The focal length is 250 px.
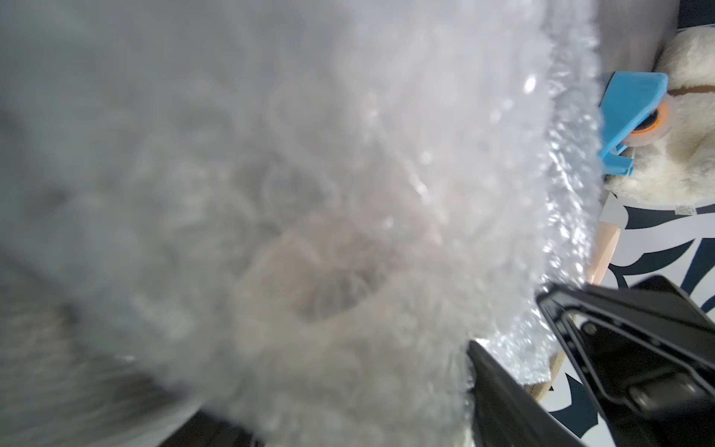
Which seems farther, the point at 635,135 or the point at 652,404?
the point at 635,135

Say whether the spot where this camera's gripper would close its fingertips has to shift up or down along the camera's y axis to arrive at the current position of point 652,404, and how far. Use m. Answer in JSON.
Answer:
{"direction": "down", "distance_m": 0.035}

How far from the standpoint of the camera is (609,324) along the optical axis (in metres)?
0.123

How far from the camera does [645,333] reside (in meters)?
0.116

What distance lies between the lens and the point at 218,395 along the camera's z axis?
0.072 m

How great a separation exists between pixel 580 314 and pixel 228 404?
162mm

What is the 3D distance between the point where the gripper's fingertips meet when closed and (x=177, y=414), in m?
0.062

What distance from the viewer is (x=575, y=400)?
0.484 m

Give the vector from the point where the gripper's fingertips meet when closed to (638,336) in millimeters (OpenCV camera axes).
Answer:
(132, 2, 23)

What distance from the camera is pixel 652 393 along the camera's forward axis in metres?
0.122

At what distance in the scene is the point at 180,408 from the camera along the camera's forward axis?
82mm

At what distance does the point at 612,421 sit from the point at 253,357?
0.188 meters

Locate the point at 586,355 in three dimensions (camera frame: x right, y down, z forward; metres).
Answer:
(0.123, 0.070, 0.135)

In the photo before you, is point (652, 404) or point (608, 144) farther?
point (608, 144)

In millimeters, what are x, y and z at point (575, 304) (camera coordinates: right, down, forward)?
(113, 43, 131)

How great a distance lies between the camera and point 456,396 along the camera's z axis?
83 mm

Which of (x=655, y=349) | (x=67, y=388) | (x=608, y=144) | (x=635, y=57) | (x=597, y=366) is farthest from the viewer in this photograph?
(x=635, y=57)

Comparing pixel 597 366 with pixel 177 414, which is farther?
pixel 597 366

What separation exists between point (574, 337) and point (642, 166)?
13.81 inches

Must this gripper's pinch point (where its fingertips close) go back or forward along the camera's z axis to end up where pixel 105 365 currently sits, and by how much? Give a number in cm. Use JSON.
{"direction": "back", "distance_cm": 2.9}

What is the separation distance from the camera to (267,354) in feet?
0.238

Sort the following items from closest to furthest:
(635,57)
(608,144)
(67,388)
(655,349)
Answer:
(67,388) < (655,349) < (608,144) < (635,57)

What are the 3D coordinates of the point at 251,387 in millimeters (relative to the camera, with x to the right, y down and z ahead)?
(-30, 44, 69)

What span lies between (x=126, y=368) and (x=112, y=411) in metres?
0.013

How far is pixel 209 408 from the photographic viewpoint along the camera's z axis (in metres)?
0.064

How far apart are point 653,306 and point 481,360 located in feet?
0.362
